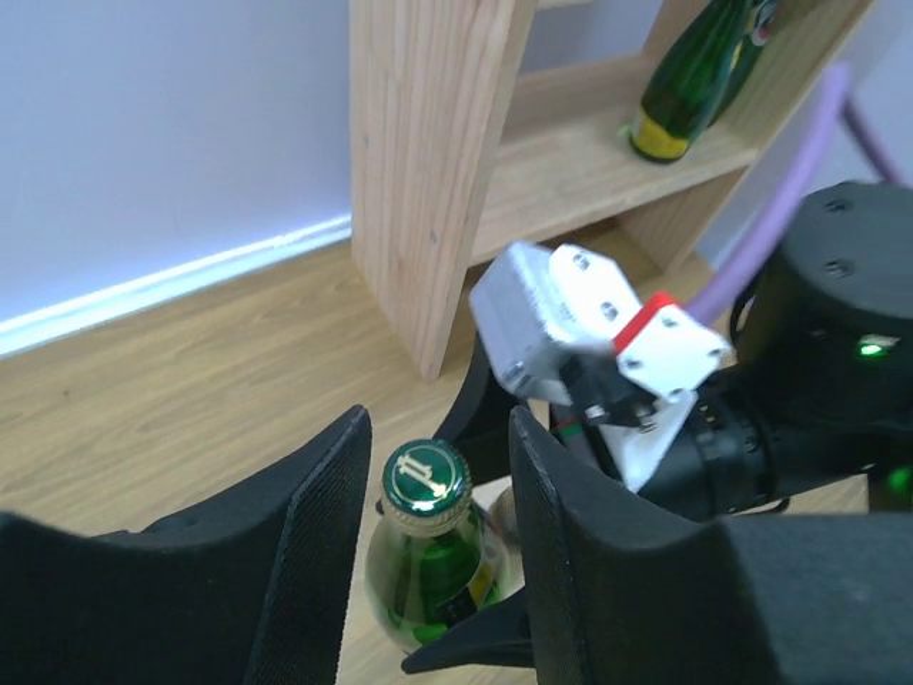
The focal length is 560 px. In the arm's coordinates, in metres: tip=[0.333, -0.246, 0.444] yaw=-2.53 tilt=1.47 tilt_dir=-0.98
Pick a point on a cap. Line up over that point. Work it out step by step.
Cap: pixel (425, 481)
Going straight down, the gripper lands at: (421, 469)
Error right in the picture ~ 0.001 m
Error up in the picture ~ -0.004 m
Picture right, in the arm's axes = (cos(yaw), sin(yaw)) = (cos(-2.53), sin(-2.53)) = (-0.819, -0.574)
Picture up, in the arm's axes = (-sin(yaw), cos(yaw)) = (0.574, -0.819)
Move = error right * picture right + error up * picture up = 0.001 * (-0.819, -0.574) + (-0.004) * (0.574, -0.819) = (-0.003, 0.003) m
Target = tip + move = (0.333, -0.246) + (-0.003, 0.003) = (0.330, -0.243) m
Length of the move = sqrt((-0.003)**2 + 0.003**2) = 0.004 m
Lined up before the move (within 0.02 m)? 0.004 < 0.02, so yes
